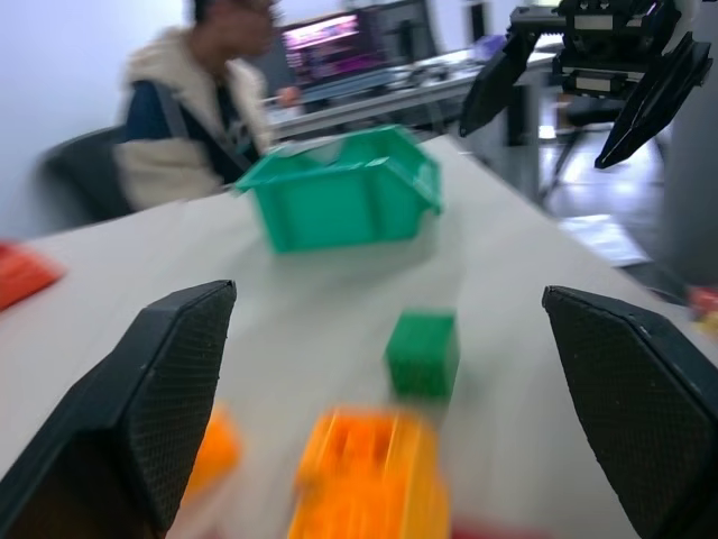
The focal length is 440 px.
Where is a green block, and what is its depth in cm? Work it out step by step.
Position in the image: (422, 350)
Edge pixels: (420, 396), (425, 312)
Span in pixels = sqrt((425 - 420)**2 + (396 - 312)**2) = 84 px
Actual span ~ 4.6 cm
Distance = focal length * actual span / span in pixels = 440 * 4.6 / 84 = 24.1 cm
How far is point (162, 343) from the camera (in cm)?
6.7
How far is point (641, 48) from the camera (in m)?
0.23
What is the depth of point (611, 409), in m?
0.07
